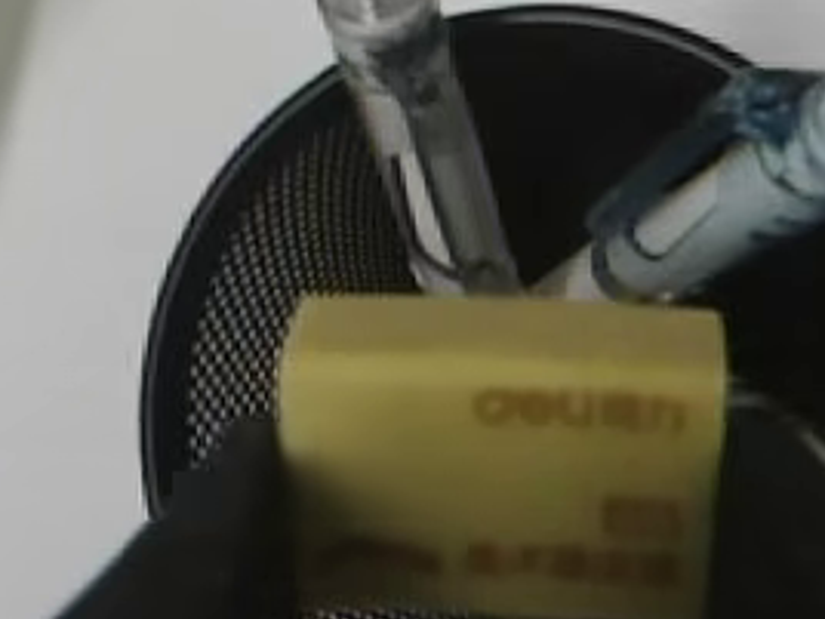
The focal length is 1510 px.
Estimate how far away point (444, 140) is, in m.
0.16
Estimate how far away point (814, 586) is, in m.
0.09
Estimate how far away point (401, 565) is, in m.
0.11
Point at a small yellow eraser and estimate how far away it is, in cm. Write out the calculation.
Position in the image: (494, 457)
Edges: (280, 444), (716, 470)
Apparent size = sqrt((716 - 280)**2 + (470 - 444)**2) = 437 px
Physical size ~ 3.1 cm
Distance from the camera = focal length * physical size / apparent size = 1510 * 3.1 / 437 = 10.7 cm
